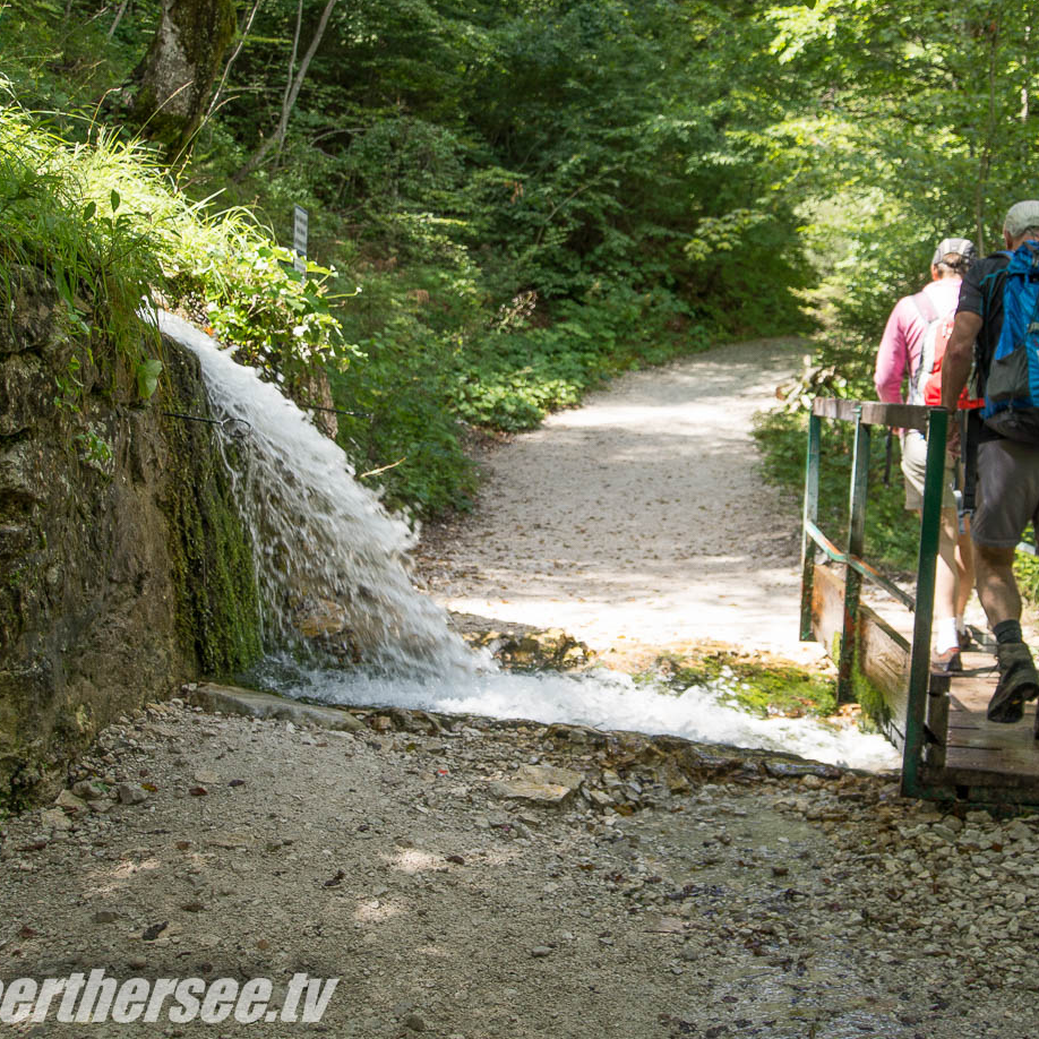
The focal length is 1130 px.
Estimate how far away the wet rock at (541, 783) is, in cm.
404.7
